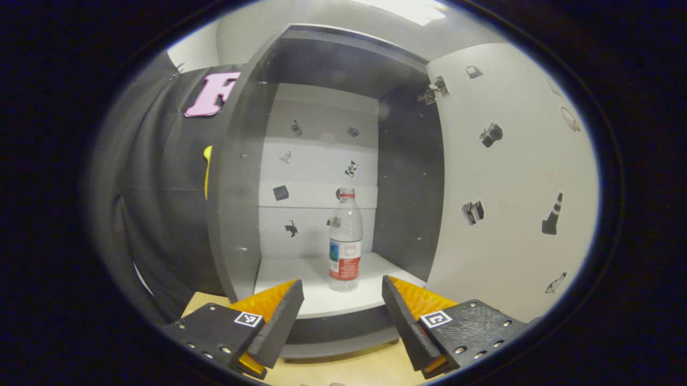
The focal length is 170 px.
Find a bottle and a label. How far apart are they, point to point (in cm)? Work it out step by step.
Bottle: pixel (346, 219), depth ≈ 31.8 cm
Label: pixel (344, 251), depth ≈ 30.9 cm
Difference in the image plane ≈ 7.0 cm
Depth difference = 31.8 − 30.9 = 0.9 cm
Total distance = √(difference in the image plane² + depth difference²) = √(7.0² + 0.9²) = 7.1 cm
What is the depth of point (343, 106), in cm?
53.8
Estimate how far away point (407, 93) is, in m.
0.400
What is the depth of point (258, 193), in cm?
44.3
